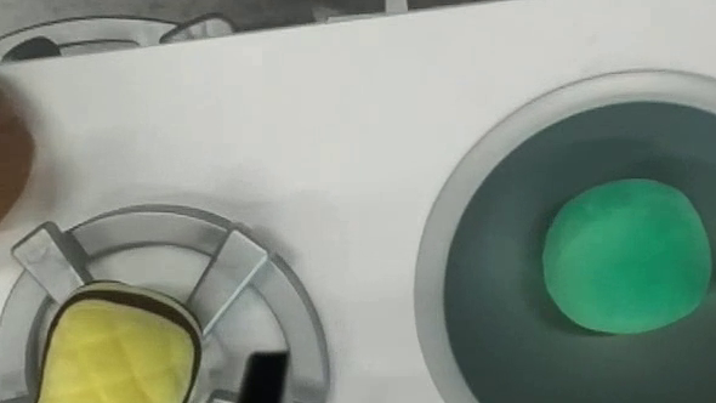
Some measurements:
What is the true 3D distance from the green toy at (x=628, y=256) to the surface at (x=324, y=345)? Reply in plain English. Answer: It comes to 12.5 cm.
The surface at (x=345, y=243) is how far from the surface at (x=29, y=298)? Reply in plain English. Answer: roughly 12.8 cm
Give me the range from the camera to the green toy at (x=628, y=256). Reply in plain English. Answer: Approximately 34.4 cm.
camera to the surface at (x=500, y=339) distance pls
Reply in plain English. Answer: Maybe 35.1 cm.
